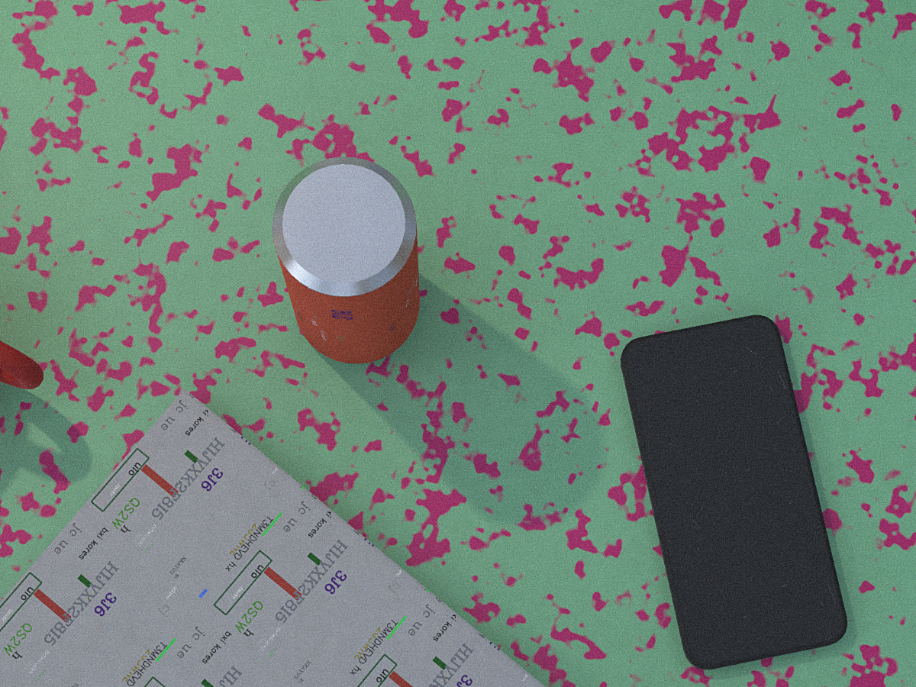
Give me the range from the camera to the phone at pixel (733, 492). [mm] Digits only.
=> 926
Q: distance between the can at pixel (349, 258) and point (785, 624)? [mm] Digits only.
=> 248
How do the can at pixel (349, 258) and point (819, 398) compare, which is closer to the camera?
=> can at pixel (349, 258)
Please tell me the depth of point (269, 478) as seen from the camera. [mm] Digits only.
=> 914
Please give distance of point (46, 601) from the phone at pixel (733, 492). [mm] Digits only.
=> 284
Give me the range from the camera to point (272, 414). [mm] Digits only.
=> 939
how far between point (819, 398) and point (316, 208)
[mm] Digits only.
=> 249
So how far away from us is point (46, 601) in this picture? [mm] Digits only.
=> 903
